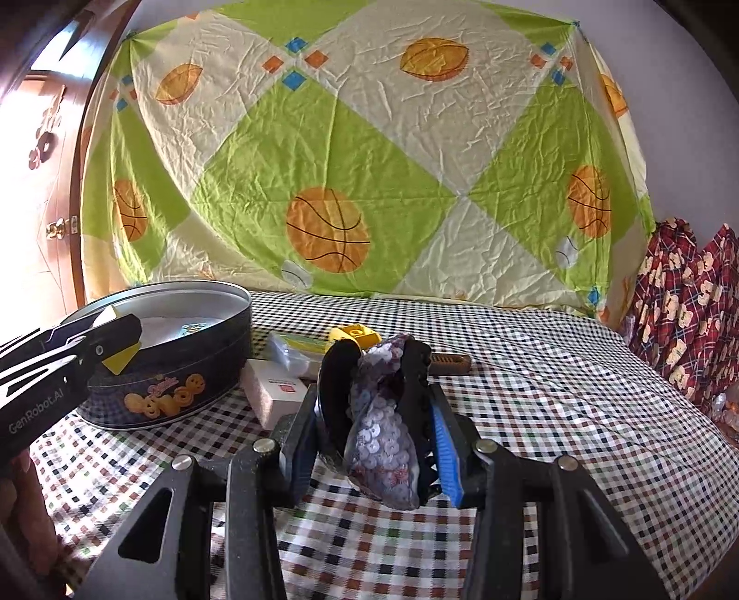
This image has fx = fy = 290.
Distance of the surface at (423, 211) from the lens? -> It's roughly 48 centimeters from the lens.
does the surface at (463, 216) sit closer to the lens than the surface at (217, 287) does
Reply YES or NO. -> NO
Which one is farther, camera-wise: the surface at (226, 410) or the surface at (334, 482)? -> The farther one is the surface at (226, 410).
I want the one farther from the camera, the surface at (600, 208) or the surface at (448, 364). -> That would be the surface at (600, 208).
